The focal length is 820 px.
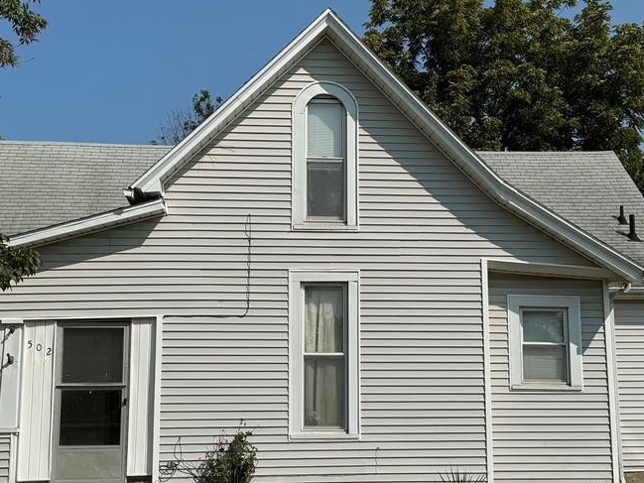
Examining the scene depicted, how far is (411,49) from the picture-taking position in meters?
27.7

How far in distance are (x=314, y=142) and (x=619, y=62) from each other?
17.6 metres

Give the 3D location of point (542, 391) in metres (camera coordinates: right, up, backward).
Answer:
(3.14, -2.14, -11.69)

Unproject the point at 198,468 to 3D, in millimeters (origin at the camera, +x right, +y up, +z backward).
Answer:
(-1631, -3010, -10806)

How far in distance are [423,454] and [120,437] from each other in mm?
4068

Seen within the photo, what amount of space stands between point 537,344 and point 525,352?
205 millimetres

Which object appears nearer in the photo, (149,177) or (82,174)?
(149,177)

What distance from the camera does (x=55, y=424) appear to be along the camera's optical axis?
10.8m

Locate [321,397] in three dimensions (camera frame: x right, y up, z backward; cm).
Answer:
(-1, -213, -1120)

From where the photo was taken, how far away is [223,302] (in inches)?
441

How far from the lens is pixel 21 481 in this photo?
1052 centimetres

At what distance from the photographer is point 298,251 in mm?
11386

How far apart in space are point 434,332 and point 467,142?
1556 centimetres

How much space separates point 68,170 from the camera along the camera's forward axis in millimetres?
14954

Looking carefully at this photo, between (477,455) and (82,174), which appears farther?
(82,174)

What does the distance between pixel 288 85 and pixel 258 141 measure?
0.90 metres

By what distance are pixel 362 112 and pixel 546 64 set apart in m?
17.0

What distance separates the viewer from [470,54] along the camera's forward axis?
2704 cm

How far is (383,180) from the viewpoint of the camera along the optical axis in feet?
38.1

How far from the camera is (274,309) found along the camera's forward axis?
36.9ft
